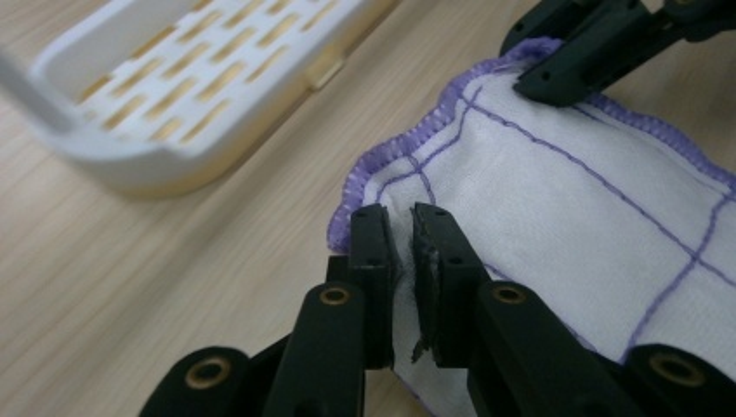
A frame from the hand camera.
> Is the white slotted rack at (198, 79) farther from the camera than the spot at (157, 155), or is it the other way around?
the white slotted rack at (198, 79)
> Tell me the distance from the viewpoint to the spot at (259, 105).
about 130mm
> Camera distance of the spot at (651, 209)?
about 100mm
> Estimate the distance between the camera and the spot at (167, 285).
about 116mm
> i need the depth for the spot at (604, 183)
about 102mm
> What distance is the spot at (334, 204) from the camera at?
about 126mm
